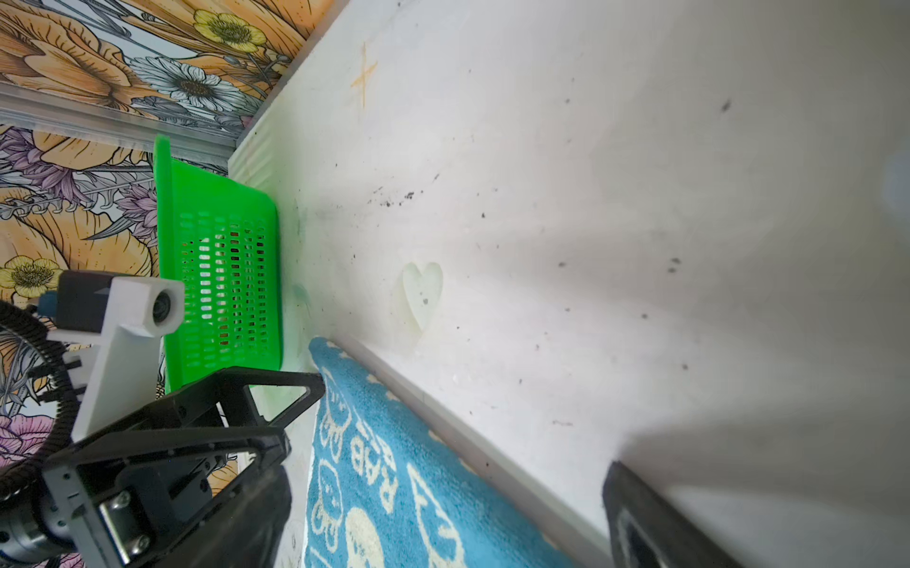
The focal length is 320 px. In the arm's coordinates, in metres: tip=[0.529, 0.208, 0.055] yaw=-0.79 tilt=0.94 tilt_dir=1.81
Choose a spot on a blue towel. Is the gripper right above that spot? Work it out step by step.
Blue towel: pixel (399, 503)
Spot straight below the gripper: (522, 440)
Gap right in the image ≈ -0.071 m
Gap up in the image ≈ -0.053 m
Image right, in the arm's axes = (cos(yaw), sin(yaw)) = (cos(-0.79), sin(-0.79)) = (0.704, -0.710)
Image up, in the arm's axes = (-sin(yaw), cos(yaw)) = (0.710, 0.704)
Move = gap right · image right + gap up · image up = -0.071 · (0.704, -0.710) + (-0.053) · (0.710, 0.704) = (-0.088, 0.013) m
Target = tip + move = (0.529, 0.208) + (-0.088, 0.013) = (0.441, 0.221) m
Distance to move = √((-0.088)² + 0.013²) = 0.089 m
Lined up (within 0.02 m)? 0.089 ≥ 0.02, so no
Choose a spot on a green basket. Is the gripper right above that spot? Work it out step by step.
Green basket: pixel (216, 217)
Spot straight below the gripper: (522, 440)
Gap right in the image ≈ -0.293 m
Gap up in the image ≈ 0.116 m
Image right, in the arm's axes = (cos(yaw), sin(yaw)) = (cos(-0.79), sin(-0.79)) = (0.704, -0.710)
Image up, in the arm's axes = (-sin(yaw), cos(yaw)) = (0.710, 0.704)
Move = gap right · image right + gap up · image up = -0.293 · (0.704, -0.710) + 0.116 · (0.710, 0.704) = (-0.124, 0.290) m
Target = tip + move = (0.529, 0.208) + (-0.124, 0.290) = (0.405, 0.498) m
Distance to move = √((-0.124)² + 0.290²) = 0.315 m
Lined up (within 0.02 m)? 0.315 ≥ 0.02, so no
